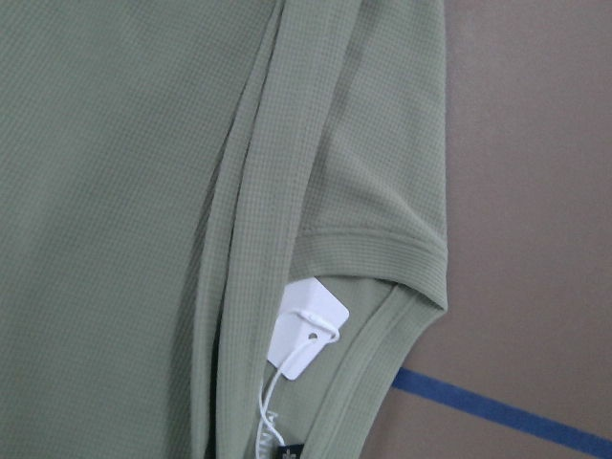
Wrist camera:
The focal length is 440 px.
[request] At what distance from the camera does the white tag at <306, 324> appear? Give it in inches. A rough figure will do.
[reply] Depth: 8 inches.
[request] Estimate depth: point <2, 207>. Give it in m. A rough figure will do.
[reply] 0.18 metres from the camera.
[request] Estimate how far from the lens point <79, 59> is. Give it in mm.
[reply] Maybe 190 millimetres.
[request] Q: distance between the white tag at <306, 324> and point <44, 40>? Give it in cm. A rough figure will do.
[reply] Looks like 17 centimetres.
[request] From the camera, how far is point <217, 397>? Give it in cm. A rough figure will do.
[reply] Depth: 19 centimetres.
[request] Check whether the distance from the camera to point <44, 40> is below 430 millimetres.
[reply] yes
